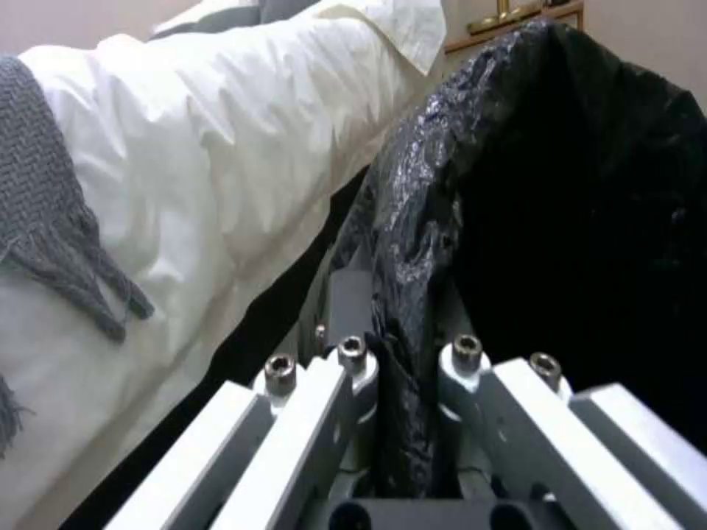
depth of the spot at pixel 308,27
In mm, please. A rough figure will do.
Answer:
662 millimetres.
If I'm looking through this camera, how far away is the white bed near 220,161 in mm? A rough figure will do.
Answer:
419 millimetres.
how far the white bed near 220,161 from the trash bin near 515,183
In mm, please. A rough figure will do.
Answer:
348 millimetres.
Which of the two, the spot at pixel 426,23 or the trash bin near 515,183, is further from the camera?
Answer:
The spot at pixel 426,23.
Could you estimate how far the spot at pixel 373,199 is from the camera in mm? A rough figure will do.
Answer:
133 millimetres.
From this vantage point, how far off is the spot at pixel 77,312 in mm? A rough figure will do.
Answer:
296 millimetres.
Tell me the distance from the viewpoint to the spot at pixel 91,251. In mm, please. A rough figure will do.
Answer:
308 millimetres.
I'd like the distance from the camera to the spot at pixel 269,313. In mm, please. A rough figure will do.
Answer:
550 millimetres.
